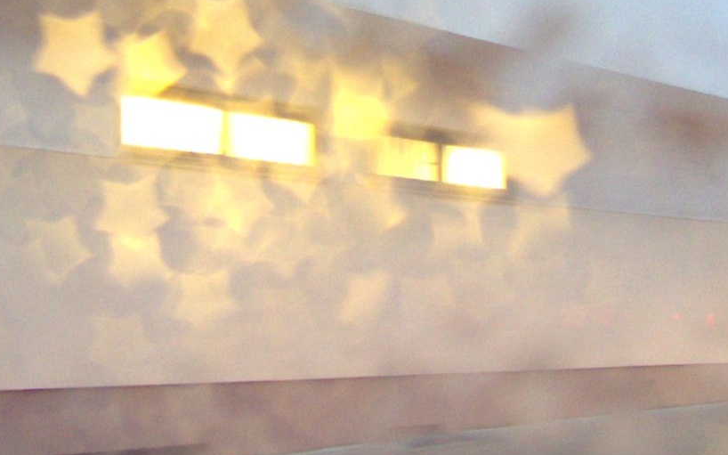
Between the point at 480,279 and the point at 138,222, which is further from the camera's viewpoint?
the point at 480,279

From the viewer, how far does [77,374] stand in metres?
6.88

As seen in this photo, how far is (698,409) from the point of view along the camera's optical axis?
11100 millimetres

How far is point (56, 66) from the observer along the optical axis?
698 cm

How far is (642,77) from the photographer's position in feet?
36.1

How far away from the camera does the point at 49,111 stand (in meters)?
6.91

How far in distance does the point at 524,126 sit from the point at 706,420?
12.3 ft

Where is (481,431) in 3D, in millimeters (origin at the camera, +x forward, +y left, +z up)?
(9205, -1206, -2032)

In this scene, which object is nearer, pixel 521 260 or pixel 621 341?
pixel 521 260

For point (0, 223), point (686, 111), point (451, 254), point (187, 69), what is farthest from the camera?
point (686, 111)

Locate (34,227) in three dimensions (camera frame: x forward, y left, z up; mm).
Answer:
(6749, 2630, 4)

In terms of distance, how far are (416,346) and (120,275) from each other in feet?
11.1

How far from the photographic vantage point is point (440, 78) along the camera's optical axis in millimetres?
9680

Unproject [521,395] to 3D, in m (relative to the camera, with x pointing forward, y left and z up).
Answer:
(10.25, -1.79, -1.85)

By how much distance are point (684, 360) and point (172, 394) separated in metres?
7.66

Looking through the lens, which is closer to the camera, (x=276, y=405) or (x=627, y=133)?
(x=276, y=405)

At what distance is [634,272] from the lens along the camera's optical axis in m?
11.5

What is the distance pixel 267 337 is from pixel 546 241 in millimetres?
3984

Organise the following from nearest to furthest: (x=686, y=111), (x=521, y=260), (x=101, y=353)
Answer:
(x=101, y=353) < (x=521, y=260) < (x=686, y=111)

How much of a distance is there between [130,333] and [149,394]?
552 mm

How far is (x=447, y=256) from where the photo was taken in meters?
9.58

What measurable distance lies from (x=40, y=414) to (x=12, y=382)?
34cm

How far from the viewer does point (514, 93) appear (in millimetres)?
10415
